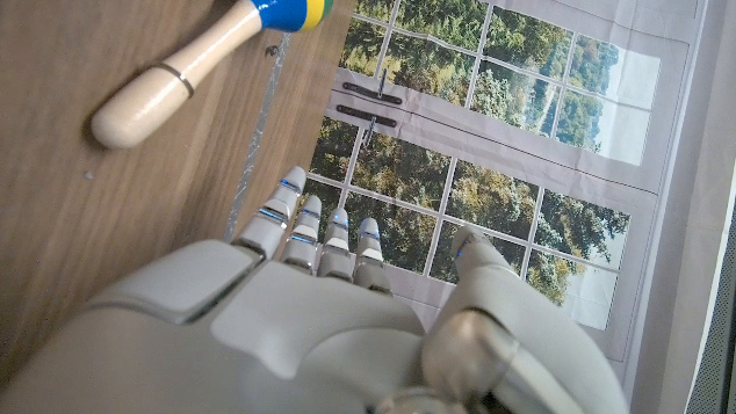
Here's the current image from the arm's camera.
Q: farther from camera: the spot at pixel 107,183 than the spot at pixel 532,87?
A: No
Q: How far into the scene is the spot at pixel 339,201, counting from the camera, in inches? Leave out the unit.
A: 20.2
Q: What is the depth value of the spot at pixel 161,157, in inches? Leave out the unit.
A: 5.7
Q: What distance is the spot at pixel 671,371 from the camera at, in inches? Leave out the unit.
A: 20.1
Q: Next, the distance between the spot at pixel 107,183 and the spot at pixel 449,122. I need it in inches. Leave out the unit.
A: 20.8
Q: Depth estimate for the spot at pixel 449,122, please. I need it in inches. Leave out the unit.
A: 21.1
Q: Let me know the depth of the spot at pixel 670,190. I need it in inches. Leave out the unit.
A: 21.4
